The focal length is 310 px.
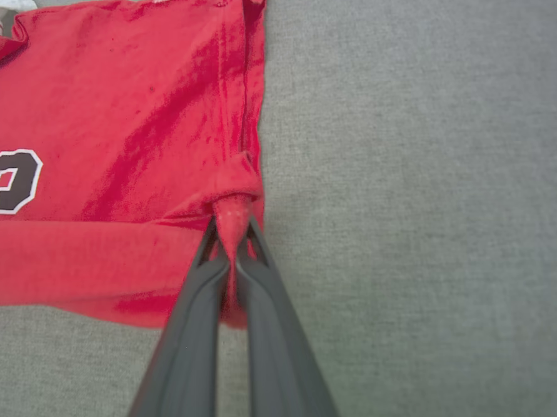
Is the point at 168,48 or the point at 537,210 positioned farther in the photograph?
the point at 168,48

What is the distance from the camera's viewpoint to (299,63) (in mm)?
199

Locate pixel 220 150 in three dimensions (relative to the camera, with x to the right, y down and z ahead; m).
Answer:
(-0.033, -0.033, 0.171)

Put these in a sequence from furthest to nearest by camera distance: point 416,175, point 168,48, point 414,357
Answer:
point 168,48 → point 416,175 → point 414,357

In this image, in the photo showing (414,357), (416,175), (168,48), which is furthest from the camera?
(168,48)

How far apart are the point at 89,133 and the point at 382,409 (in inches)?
8.69

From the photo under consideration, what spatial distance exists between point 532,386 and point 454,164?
0.336 ft

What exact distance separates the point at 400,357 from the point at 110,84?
237 mm

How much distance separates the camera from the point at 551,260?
0.15m

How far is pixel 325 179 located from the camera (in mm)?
169

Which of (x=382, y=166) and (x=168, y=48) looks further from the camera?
(x=168, y=48)

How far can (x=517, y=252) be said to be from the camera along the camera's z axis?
15.5 cm

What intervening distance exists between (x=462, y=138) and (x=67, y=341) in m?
0.23

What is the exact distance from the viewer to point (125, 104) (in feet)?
0.63

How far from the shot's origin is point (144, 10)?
224 millimetres

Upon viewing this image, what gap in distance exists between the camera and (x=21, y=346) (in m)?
0.15

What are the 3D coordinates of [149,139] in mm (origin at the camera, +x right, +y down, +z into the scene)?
(-77, -42, 175)

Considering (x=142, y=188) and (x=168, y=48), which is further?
(x=168, y=48)

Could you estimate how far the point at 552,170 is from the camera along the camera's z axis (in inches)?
6.63

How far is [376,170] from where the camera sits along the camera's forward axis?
6.69 inches

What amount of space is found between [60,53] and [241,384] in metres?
0.27

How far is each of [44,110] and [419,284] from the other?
0.26m

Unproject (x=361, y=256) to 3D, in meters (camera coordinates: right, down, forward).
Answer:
(0.039, 0.023, 0.156)
